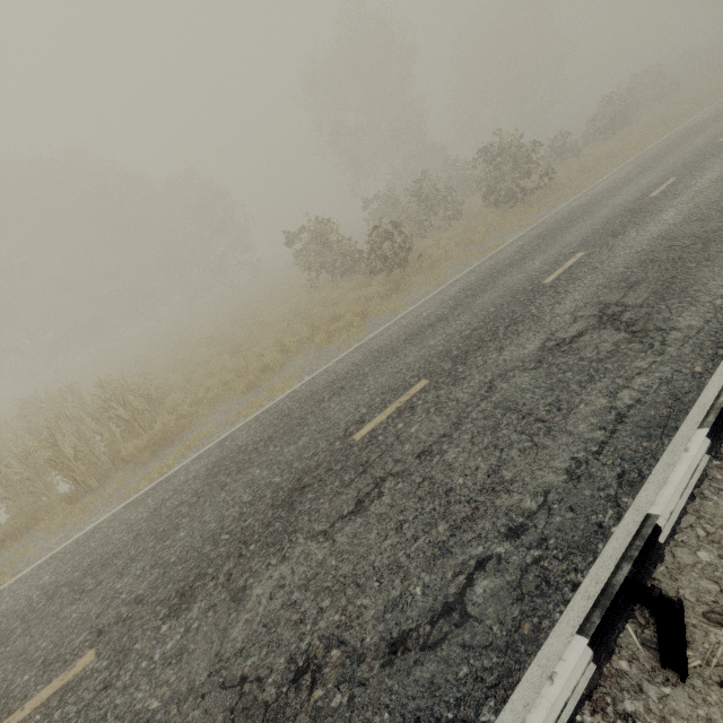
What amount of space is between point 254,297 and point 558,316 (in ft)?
72.0

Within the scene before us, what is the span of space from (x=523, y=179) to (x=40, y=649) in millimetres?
23676

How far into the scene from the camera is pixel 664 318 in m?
5.61

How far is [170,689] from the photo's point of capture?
353cm

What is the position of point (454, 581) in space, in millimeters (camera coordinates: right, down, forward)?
(881, 2077, 3418)

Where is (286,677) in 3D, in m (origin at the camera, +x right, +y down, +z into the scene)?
(-0.67, 2.83, 3.24)

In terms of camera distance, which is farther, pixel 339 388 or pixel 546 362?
pixel 339 388

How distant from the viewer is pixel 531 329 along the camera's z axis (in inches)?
267

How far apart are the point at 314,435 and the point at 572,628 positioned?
456cm

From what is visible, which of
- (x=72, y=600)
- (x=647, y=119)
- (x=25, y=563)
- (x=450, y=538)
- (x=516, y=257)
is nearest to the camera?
(x=450, y=538)

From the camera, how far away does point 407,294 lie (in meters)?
12.7

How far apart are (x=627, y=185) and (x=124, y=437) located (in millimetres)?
18266

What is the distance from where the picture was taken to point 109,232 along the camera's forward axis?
98.8ft

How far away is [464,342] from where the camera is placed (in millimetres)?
7352

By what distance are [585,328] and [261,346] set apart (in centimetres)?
1103

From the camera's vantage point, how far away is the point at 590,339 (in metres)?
5.84

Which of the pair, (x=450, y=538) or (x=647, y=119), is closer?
(x=450, y=538)

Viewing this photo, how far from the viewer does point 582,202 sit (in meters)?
13.5

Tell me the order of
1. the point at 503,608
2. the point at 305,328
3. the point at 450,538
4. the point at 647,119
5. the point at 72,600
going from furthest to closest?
the point at 647,119
the point at 305,328
the point at 72,600
the point at 450,538
the point at 503,608

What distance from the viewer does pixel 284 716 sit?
300 cm
